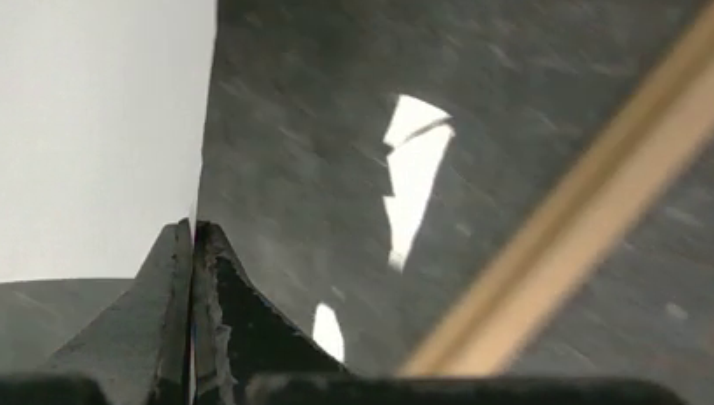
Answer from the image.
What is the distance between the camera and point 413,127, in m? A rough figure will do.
0.28
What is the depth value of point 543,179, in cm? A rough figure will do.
29
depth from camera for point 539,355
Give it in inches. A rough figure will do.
12
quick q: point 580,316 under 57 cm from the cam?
yes
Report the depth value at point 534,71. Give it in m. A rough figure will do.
0.28
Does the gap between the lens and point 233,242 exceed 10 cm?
yes
